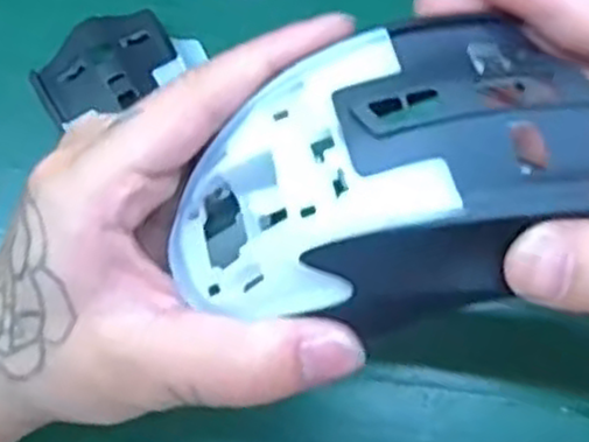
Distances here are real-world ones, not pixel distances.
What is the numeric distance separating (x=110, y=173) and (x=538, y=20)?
0.119 m

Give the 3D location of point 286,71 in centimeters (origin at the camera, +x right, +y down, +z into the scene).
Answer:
(-0.2, -3.8, 21.5)

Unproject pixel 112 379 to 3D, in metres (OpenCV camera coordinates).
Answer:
(-0.045, 0.039, 0.218)

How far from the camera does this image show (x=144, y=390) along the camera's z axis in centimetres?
21.7

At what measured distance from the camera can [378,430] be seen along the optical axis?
0.336m

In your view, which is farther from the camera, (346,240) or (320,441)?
(320,441)

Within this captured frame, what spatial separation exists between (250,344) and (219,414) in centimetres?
14.0

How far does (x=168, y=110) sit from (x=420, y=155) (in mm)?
64

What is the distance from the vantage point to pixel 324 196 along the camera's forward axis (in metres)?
0.203

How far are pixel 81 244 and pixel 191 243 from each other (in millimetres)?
29

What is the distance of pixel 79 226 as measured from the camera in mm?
214

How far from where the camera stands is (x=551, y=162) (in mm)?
201

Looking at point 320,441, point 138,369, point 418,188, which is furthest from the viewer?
point 320,441

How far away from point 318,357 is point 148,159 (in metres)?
0.065

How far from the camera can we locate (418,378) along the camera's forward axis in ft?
1.110

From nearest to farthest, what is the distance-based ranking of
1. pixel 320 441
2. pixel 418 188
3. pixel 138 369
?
pixel 418 188, pixel 138 369, pixel 320 441

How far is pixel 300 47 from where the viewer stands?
21.7 cm

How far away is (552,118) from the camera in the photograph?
20.5 cm

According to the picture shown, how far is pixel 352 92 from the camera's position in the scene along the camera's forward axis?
20.8 cm

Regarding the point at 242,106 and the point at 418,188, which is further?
the point at 242,106

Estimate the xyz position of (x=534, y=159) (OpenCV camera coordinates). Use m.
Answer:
(0.058, -0.015, 0.201)

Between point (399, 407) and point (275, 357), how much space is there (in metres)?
0.143
